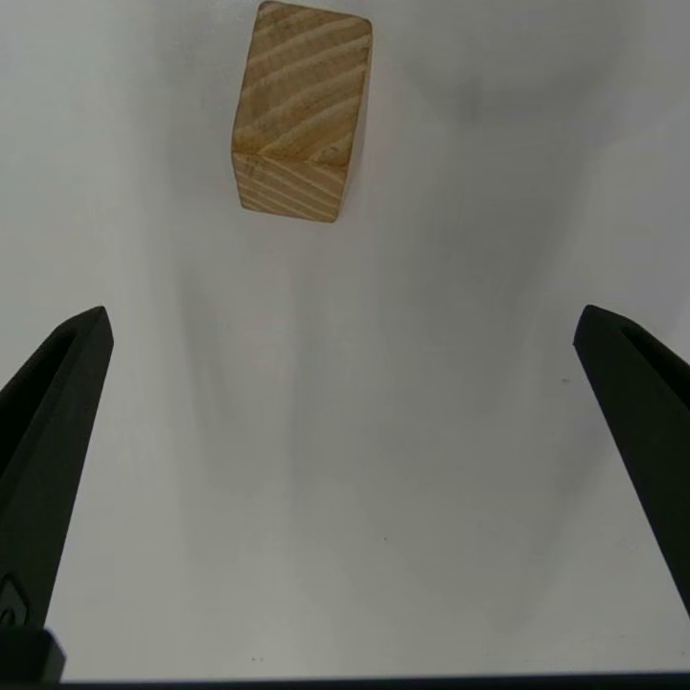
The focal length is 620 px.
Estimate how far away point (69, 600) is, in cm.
29.3
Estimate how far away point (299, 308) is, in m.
0.178
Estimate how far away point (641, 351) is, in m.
0.107
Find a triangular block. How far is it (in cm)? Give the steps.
Position in the image: (303, 115)
Edge pixels: (238, 100), (358, 123)
Size in pixels = √((358 − 238)² + (123 − 100)²) = 122 px
Physical size ≈ 2.5 cm
Distance = focal length × physical size / size in pixels = 620 × 2.5 / 122 = 12.7 cm
